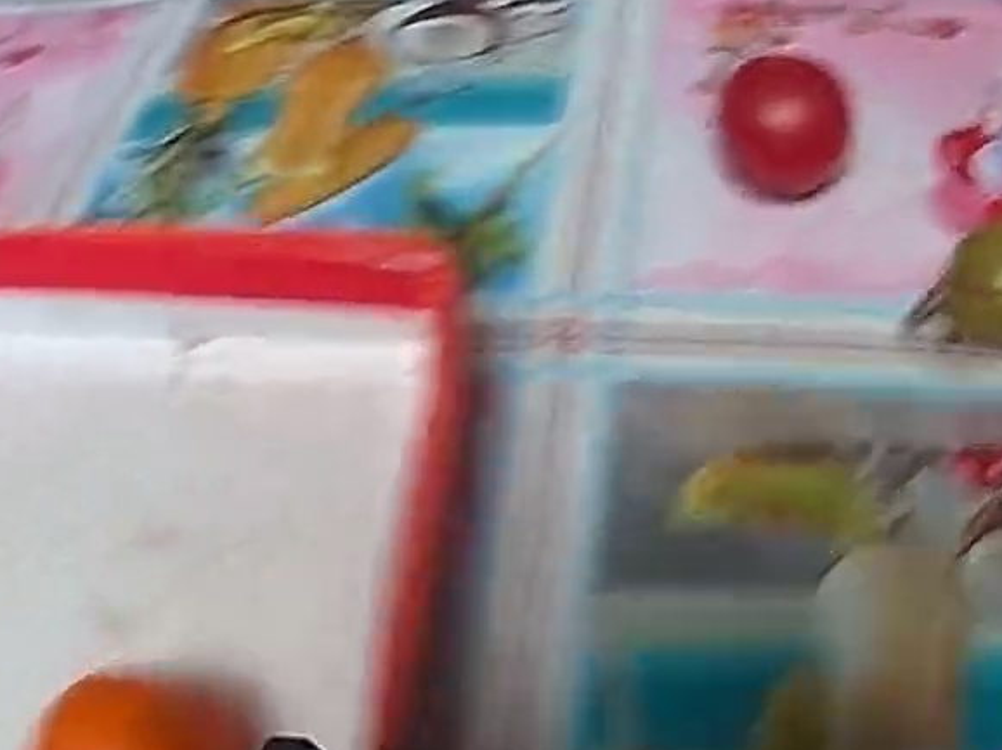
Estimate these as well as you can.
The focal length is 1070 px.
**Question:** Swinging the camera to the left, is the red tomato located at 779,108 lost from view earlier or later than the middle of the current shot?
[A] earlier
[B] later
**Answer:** [A] earlier

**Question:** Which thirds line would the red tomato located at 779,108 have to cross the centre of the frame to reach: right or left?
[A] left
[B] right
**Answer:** [A] left

